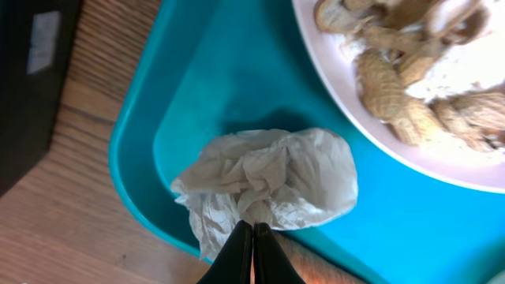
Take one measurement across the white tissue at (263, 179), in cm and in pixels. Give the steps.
Physical size ≈ 4.3 cm
Edge pixels: (248, 131), (280, 230)
Apparent size = √((280 - 248)² + (230 - 131)²) = 104 px
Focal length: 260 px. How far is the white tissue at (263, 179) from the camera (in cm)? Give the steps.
Depth = focal length · physical size / apparent size = 260 · 4.3 / 104 = 10.8 cm
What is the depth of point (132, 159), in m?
0.122
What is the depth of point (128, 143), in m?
0.116
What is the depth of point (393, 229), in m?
0.138
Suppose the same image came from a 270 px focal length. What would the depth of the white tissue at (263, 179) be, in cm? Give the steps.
Depth = focal length · physical size / apparent size = 270 · 4.3 / 104 = 11.2 cm
